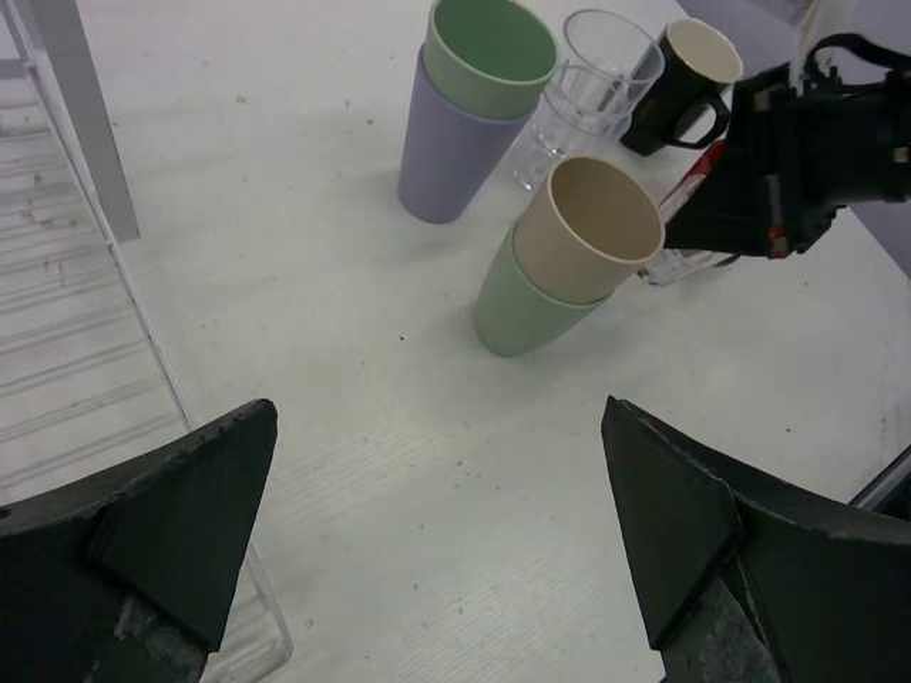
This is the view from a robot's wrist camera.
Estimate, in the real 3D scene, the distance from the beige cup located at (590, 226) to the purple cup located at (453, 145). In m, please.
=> 0.107 m
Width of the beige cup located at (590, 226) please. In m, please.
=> 0.089 m
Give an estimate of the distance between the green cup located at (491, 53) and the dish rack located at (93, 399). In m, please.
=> 0.345 m
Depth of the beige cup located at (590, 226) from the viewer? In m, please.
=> 0.368 m
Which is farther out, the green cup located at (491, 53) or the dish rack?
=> the green cup
